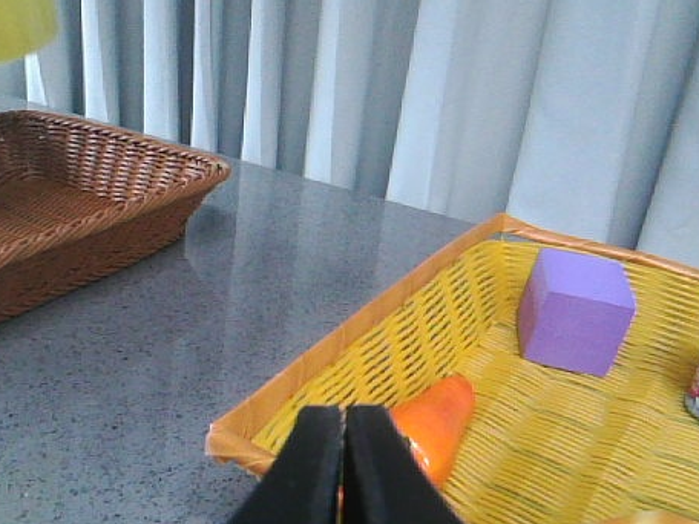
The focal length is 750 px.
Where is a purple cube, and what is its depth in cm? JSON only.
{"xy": [578, 305], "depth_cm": 49.0}
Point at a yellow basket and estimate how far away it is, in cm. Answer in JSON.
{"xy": [564, 451], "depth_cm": 43.7}
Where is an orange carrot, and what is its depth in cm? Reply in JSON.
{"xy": [431, 420], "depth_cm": 37.9}
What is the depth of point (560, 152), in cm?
73.7
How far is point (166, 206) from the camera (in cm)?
56.8
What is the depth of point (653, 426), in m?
0.472
